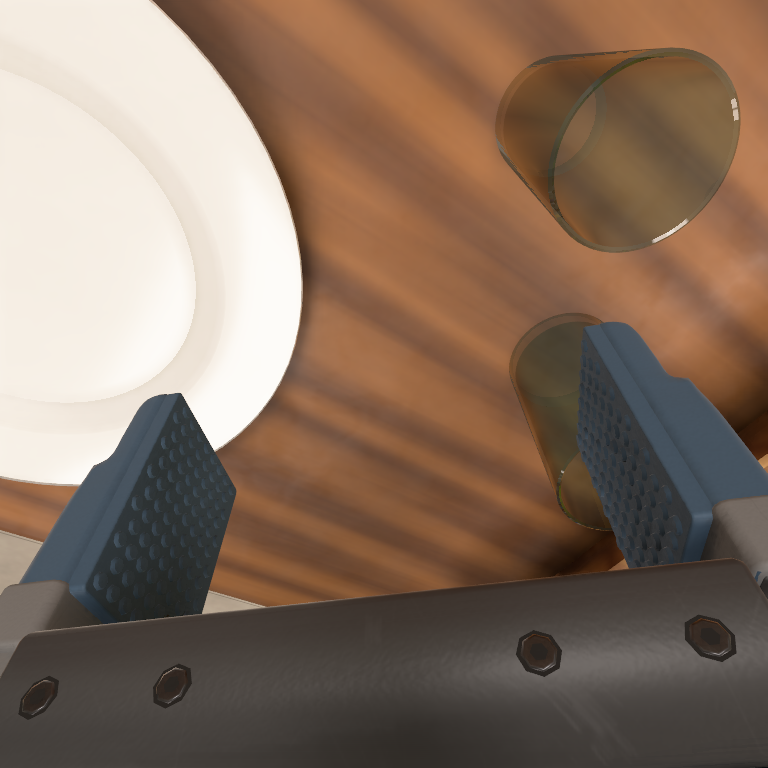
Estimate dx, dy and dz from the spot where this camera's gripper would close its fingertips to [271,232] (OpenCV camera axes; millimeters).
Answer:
(-53, -80, 109)

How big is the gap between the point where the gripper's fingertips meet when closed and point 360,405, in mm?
192

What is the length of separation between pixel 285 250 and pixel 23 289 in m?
0.137

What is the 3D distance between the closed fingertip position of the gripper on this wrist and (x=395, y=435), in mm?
209

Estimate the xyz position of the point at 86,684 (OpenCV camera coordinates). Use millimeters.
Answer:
(-37, 37, 64)

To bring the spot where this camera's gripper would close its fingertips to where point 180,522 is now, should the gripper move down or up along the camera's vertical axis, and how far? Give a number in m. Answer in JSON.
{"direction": "down", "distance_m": 0.022}

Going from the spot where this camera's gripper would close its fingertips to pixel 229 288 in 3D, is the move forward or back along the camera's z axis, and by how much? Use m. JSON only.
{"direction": "forward", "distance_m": 0.125}

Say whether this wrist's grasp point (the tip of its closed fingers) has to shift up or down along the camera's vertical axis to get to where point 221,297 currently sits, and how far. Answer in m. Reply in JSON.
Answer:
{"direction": "up", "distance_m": 0.053}

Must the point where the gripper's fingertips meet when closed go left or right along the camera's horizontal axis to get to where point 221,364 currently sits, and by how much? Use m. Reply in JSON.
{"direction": "left", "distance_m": 0.090}

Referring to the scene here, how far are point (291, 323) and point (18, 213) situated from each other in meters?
0.134

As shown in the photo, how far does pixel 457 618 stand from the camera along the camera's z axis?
0.061 metres

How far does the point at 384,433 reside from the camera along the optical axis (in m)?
0.336

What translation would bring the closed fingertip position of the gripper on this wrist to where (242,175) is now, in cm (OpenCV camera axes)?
(-6.3, -10.0, 9.4)

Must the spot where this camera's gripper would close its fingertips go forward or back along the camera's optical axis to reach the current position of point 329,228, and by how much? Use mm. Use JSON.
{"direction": "forward", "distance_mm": 127}

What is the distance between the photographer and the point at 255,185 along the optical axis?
0.227 metres

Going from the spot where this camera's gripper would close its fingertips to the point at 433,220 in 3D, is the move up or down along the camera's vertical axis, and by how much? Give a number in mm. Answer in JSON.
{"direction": "up", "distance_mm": 91}

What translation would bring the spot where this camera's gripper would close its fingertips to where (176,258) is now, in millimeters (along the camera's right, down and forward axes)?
(-104, -71, 125)

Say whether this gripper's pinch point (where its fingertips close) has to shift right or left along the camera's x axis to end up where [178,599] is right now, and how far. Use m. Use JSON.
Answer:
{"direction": "left", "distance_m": 0.045}

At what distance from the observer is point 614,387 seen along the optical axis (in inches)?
3.88

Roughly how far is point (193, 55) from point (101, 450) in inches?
8.72
